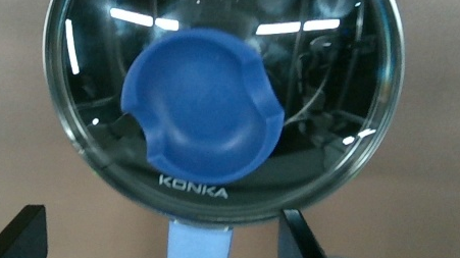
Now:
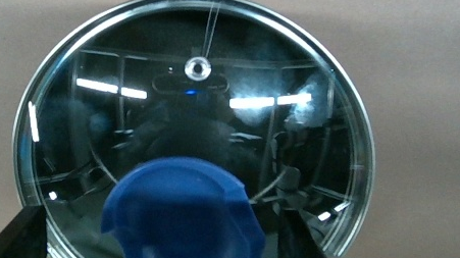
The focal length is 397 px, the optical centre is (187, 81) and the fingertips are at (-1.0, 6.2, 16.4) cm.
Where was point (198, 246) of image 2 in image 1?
[217, 124]
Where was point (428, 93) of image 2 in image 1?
out of view
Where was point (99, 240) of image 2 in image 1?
[134, 157]
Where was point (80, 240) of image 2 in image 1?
[117, 158]
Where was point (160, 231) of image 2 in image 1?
[179, 110]
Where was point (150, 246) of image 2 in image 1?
[169, 125]
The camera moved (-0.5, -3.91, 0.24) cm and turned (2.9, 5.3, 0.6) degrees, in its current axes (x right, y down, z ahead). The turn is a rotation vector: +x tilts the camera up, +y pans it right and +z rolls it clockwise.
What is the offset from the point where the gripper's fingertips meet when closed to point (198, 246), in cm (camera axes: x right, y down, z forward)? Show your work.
Same point in image 1: (217, 124)
Lens distortion: small
With the camera's turn undone = (217, 124) rotated by (-2.9, -5.3, -0.6) degrees = (181, 144)
Disparity in y = 144 − 246 = -102 px
Pixels from centre = 144 − 81 = 63 px
Depth = (focal length × move down − pixels from centre × move ahead) ÷ disparity = (397 × (-3.91) − 63 × 0.24) ÷ (-102) = (-1552.27 − 15.12) ÷ (-102) = -1567.39 ÷ (-102) = 15.4 cm
Right of the camera = (x − centre x) × depth ÷ focal length = (198 − 187) × 15.4 ÷ 397 = 0.4 cm
Down from the camera = (y − centre y) × depth ÷ focal length = (246 − 81) × 15.4 ÷ 397 = 6.4 cm
Offset = (right, down, depth) − fingertips = (0.4, 6.4, 15.4) − (-1.0, 6.2, 16.4) = (1.4, 0.2, -1.0) cm
Between the fingers? yes
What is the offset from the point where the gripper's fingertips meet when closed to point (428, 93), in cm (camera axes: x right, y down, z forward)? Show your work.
Same point in image 1: out of view, so can't triangulate
Depth ≈ 25.7 cm
Right of the camera ≈ 15.8 cm
Down from the camera ≈ 0.8 cm
Offset = (right, down, depth) − fingertips = (15.8, 0.8, 25.7) − (-1.0, 6.2, 16.4) = (16.8, -5.4, 9.3) cm
Between the fingers? no
